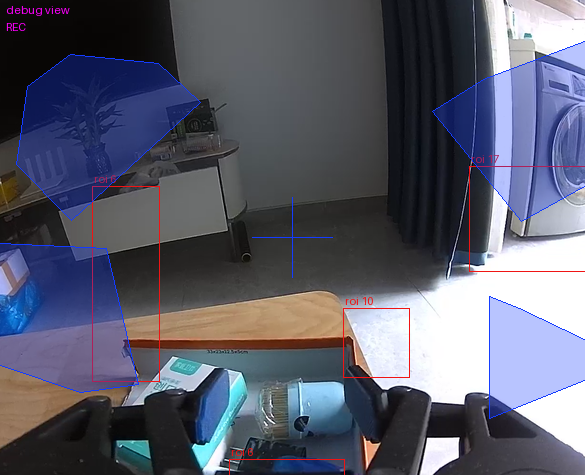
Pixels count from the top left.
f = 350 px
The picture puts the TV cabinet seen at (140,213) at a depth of 114.3 cm.
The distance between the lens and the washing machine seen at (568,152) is 122.6 cm.
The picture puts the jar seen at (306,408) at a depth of 23.7 cm.
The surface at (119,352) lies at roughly 37.7 cm from the camera.
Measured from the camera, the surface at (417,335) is 91.5 cm away.
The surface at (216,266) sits 138.3 cm from the camera.
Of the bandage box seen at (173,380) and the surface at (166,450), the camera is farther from the bandage box seen at (173,380).
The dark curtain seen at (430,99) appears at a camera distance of 110.4 cm.
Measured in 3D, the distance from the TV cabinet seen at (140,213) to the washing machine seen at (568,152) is 180.0 cm.
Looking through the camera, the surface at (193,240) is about 161.9 cm away.
